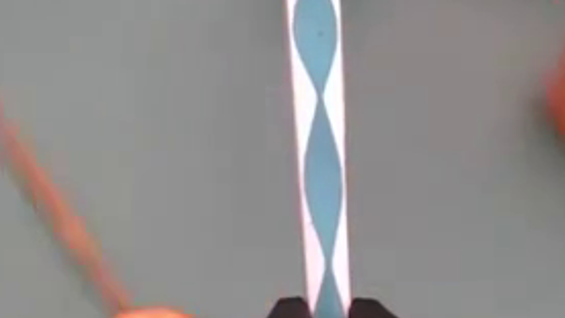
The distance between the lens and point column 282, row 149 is 0.407 m.
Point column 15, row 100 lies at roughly 0.376 m from the camera.
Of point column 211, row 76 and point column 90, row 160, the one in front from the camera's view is point column 90, row 160.
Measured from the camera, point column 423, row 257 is 0.391 m away.
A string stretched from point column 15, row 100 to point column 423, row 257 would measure 0.251 m.
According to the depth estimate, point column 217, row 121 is 0.406 m from the camera.
